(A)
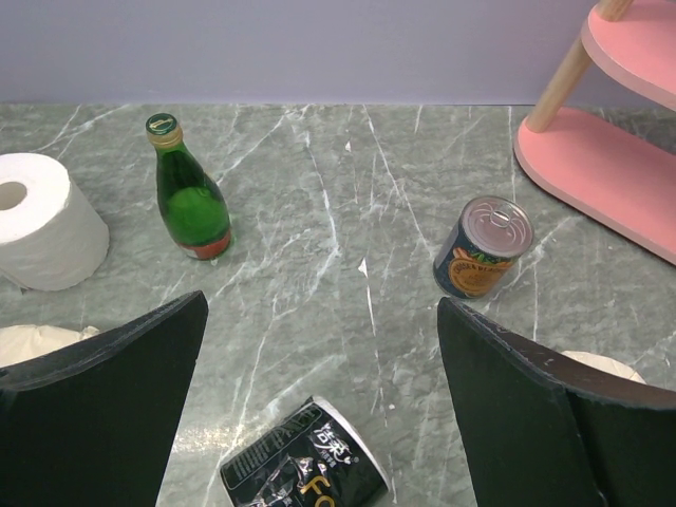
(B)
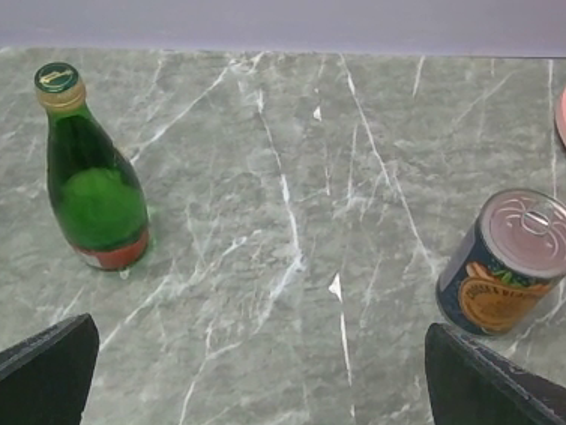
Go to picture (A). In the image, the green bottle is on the left.
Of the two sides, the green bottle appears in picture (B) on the left.
